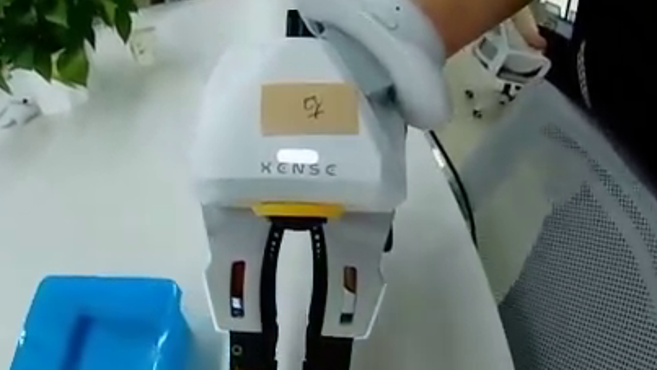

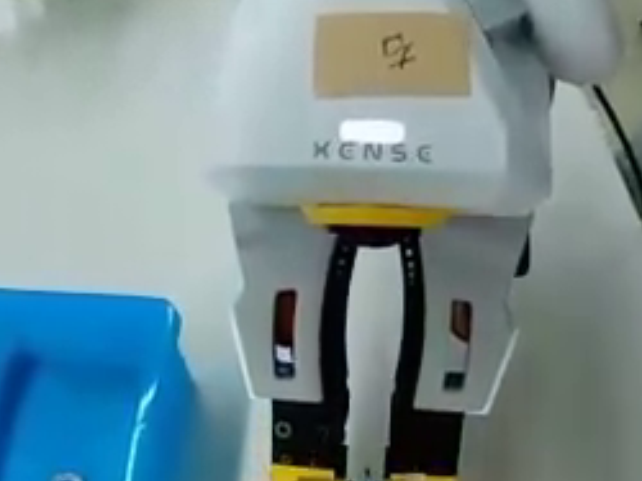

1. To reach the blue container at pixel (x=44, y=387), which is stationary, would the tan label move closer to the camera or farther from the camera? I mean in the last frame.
Farther.
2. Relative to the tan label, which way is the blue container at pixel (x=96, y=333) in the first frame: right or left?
Left.
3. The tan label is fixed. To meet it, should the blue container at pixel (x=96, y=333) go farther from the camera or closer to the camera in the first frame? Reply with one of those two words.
Closer.
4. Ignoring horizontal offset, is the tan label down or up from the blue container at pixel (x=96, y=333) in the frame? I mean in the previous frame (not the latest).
Up.
